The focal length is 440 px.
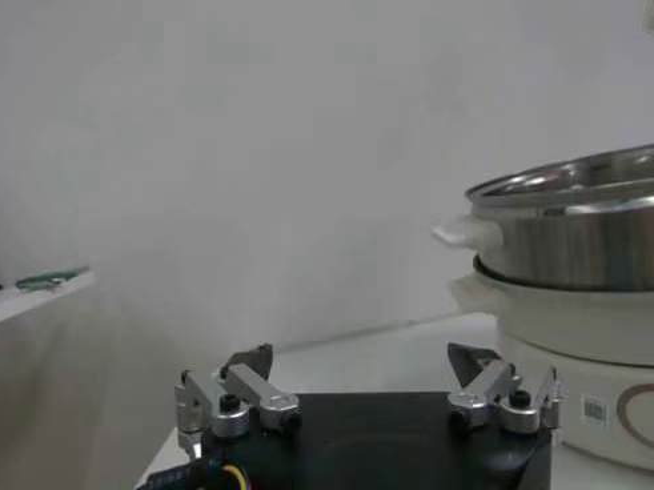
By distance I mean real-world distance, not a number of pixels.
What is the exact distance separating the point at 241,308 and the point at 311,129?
313 millimetres

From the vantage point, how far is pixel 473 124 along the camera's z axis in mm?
666

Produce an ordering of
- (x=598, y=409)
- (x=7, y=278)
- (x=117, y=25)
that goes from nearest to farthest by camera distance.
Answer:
(x=598, y=409), (x=117, y=25), (x=7, y=278)

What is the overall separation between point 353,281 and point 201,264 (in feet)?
0.83

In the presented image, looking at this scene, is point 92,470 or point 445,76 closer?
point 445,76

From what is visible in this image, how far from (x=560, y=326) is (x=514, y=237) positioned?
0.253 ft

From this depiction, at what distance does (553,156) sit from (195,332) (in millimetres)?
647

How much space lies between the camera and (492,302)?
379 mm

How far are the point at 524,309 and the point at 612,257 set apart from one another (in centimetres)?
8.9

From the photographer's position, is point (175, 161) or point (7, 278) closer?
point (175, 161)

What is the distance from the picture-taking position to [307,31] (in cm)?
66.3

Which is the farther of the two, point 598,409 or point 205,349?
point 205,349

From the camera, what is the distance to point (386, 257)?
0.71 meters

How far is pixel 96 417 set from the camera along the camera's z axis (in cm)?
78.7

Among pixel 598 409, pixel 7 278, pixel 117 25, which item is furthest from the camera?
pixel 7 278

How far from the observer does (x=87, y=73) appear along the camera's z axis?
69.8 centimetres

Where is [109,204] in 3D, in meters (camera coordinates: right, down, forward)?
(-0.357, -0.067, 0.727)

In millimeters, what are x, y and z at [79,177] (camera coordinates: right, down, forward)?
(-406, -110, 724)

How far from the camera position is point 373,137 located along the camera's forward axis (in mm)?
679

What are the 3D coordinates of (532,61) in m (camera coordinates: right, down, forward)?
(0.307, -0.274, 0.646)

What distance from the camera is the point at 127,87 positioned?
0.70 meters

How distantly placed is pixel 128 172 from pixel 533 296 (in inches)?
24.97

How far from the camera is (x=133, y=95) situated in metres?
0.70
